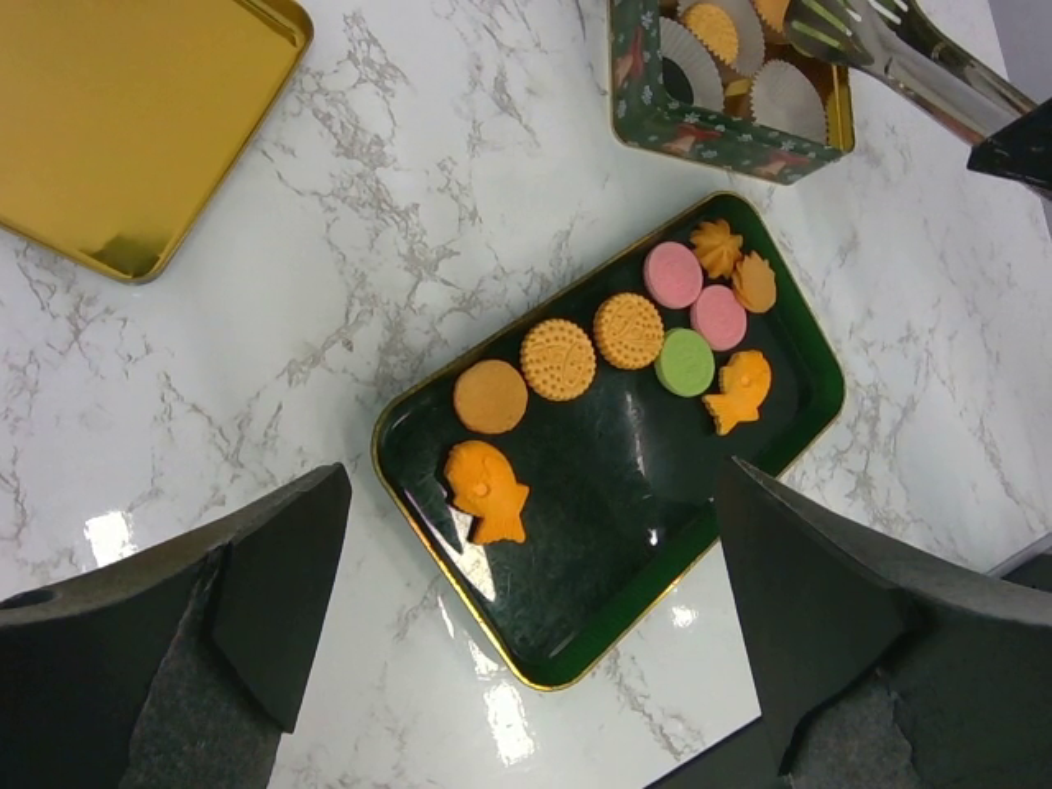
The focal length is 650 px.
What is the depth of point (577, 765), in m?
0.368
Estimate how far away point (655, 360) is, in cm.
41.3
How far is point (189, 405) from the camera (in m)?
0.304
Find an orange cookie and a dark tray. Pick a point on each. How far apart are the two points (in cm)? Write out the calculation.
Orange cookie: at (630, 332), depth ≈ 39.8 cm
Dark tray: at (618, 464), depth ≈ 39.7 cm
Gap across the image ≈ 8.1 cm
Depth gap = 39.8 - 39.7 = 0.1 cm
Total distance = √(gap across the image² + depth gap²) = √(8.1² + 0.1²) = 8.1 cm
